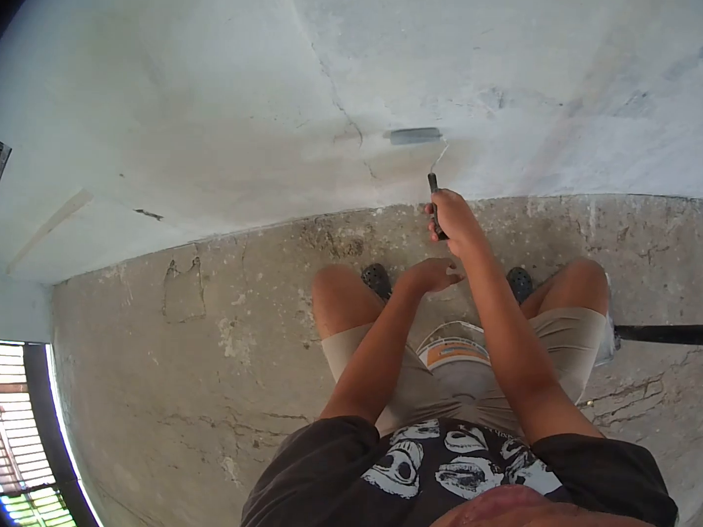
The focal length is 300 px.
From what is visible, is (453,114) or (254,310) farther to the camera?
(254,310)

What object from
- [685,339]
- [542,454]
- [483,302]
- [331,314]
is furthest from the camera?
[685,339]

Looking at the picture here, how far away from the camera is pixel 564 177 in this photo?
0.793 m

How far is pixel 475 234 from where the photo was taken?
413 mm

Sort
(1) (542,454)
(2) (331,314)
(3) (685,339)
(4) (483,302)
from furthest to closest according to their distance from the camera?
(3) (685,339)
(2) (331,314)
(4) (483,302)
(1) (542,454)

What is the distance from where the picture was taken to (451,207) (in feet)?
1.442

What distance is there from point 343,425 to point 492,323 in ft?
0.851

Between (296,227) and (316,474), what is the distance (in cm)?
100.7

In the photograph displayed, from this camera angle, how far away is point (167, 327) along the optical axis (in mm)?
1275

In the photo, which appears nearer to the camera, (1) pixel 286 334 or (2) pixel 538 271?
(2) pixel 538 271

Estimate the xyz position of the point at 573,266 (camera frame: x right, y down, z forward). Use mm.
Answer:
(455, 5, 502)

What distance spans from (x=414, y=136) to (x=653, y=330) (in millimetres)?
1223

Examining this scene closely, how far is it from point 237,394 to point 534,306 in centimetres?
113.9

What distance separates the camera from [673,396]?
645 mm

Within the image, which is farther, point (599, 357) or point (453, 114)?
point (599, 357)

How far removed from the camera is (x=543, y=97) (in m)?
0.460

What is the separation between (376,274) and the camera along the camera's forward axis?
1.042 m

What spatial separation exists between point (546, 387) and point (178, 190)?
3.365 ft

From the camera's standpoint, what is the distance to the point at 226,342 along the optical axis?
3.815ft

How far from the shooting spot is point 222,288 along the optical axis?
3.980ft

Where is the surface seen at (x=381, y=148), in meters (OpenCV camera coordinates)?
(0.066, -0.282, 0.702)

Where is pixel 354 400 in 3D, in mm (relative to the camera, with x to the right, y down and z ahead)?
(-1, 216, 444)

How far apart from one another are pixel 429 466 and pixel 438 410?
229mm
